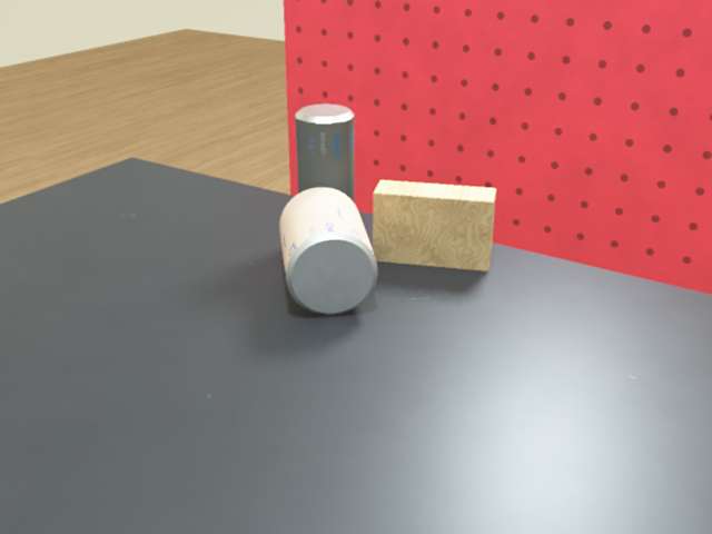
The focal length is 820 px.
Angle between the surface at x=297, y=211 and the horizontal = 38 degrees
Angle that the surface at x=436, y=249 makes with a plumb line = 0 degrees
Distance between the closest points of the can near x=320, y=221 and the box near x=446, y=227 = 1.1 cm
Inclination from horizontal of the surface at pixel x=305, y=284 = 90 degrees
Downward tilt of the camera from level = 26 degrees
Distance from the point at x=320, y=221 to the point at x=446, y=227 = 13.3 cm
